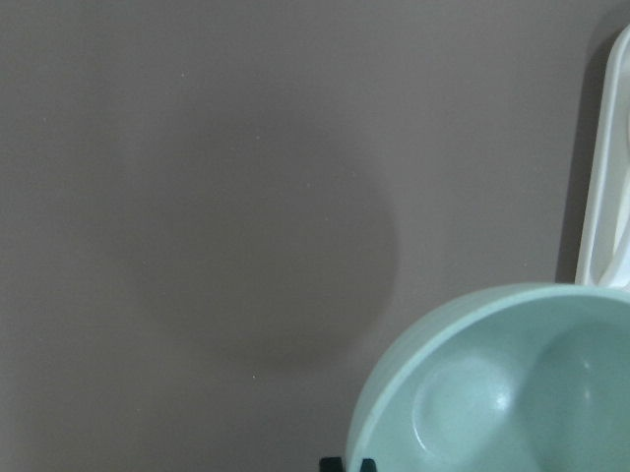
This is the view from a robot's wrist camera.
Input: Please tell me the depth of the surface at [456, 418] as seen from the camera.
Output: Approximately 20.5 cm.
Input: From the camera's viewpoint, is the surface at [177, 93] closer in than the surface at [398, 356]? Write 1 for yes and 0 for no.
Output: 0
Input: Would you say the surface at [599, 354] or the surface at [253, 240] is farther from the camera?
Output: The surface at [253, 240].
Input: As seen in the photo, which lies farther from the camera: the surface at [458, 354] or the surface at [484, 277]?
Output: The surface at [484, 277].
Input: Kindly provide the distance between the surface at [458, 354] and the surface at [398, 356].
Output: Approximately 3.9 cm.
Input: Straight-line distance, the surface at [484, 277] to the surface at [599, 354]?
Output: Approximately 9.3 cm.
